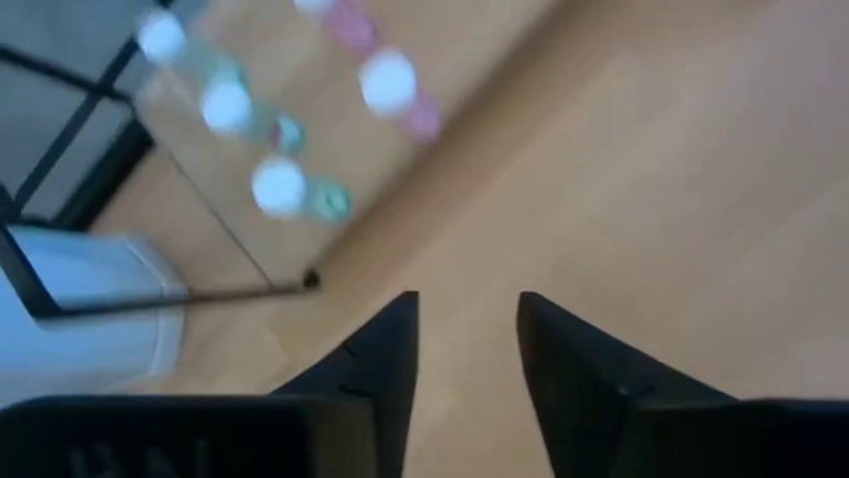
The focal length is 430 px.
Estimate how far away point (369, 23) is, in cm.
26.8
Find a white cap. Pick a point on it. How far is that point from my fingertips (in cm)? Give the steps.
Where the fingertips would meet: pixel (468, 318), depth ≈ 11.0 cm
White cap: pixel (279, 174), depth ≈ 21.8 cm
Forward = object depth − fingertip depth = 21.8 − 11.0 = 10.8 cm
Right of the fingertips ≈ -8.6 cm
Down from the fingertips ≈ -5.4 cm
Distance = √(forward² + right² + down²) = √(10.8² + (-8.6)² + (-5.4)²) = 14.8 cm
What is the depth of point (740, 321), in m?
0.247
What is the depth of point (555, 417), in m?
0.081
